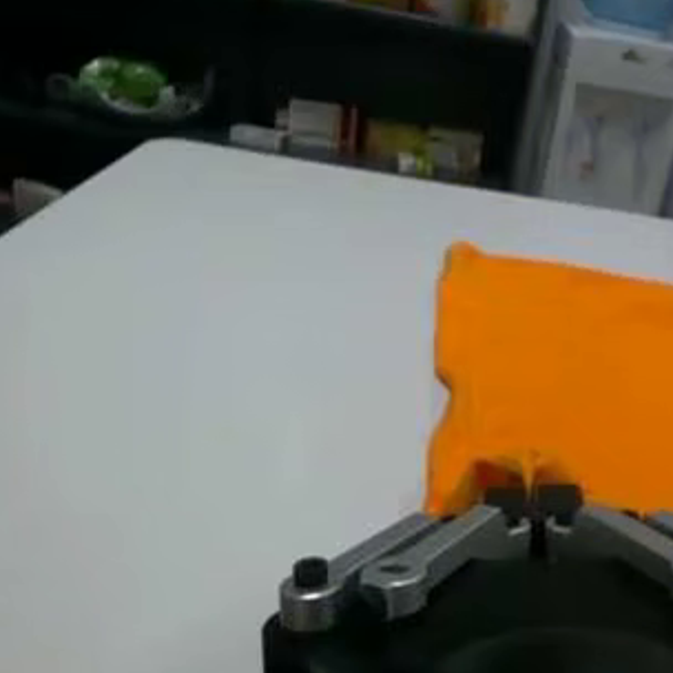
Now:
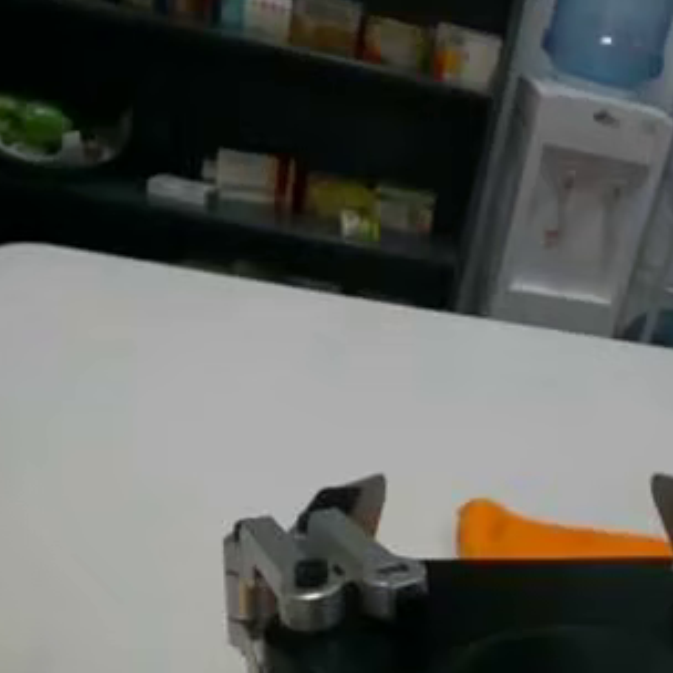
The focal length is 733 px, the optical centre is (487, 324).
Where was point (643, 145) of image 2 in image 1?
[670, 81]
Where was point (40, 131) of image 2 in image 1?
[140, 88]
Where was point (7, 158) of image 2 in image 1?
[113, 111]
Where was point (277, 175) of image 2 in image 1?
[341, 122]
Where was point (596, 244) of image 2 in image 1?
[628, 175]
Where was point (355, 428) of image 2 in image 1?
[396, 245]
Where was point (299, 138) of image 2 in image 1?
[360, 87]
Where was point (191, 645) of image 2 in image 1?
[296, 325]
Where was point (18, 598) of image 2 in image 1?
[199, 301]
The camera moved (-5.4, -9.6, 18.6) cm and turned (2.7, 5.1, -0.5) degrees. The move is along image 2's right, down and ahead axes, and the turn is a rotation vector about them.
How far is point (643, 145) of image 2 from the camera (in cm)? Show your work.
Match in image 1: (670, 81)
Lens distortion: small
Without the rotation = (670, 81) rotated by (-2.7, -5.1, 0.5) degrees = (602, 124)
Parallax in x = 602 - 643 = -41 px
Pixels from centre = 602 - 487 = 115 px
Depth = (focal length · move right - pixels from centre · move ahead) / parallax = (733 · (-5.4) - 115 · 18.6) / (-41) = (-3958.2 - 2139) / (-41) = -6097.2 / (-41) = 148.7 cm
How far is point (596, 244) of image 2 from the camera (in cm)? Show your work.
Match in image 1: (628, 175)
Lens distortion: small
Without the rotation = (628, 175) rotated by (-2.7, -5.1, 0.5) degrees = (562, 213)
Parallax in x = 562 - 596 = -34 px
Pixels from centre = 562 - 487 = 75 px
Depth = (focal length · move right - pixels from centre · move ahead) / parallax = (733 · (-5.4) - 75 · 18.6) / (-34) = (-3958.2 - 1395) / (-34) = -5353.2 / (-34) = 157.4 cm
